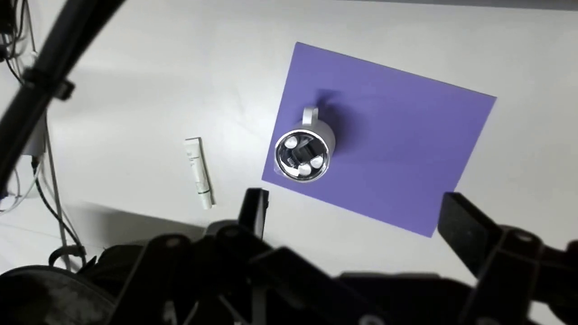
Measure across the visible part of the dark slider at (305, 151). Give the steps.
Physical size ≈ 4.9 cm
Edge pixels: (294, 158), (321, 142)
Size in pixels = √((321 − 294)² + (158 − 142)²) = 31 px
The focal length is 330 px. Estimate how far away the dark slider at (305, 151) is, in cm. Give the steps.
Depth = focal length × physical size / size in pixels = 330 × 4.9 / 31 = 52.2 cm
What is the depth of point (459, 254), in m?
0.144
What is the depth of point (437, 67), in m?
0.515
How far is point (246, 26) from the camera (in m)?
0.559
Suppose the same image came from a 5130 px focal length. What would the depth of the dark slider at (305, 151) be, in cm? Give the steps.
Depth = focal length × physical size / size in pixels = 5130 × 4.9 / 31 = 810.9 cm
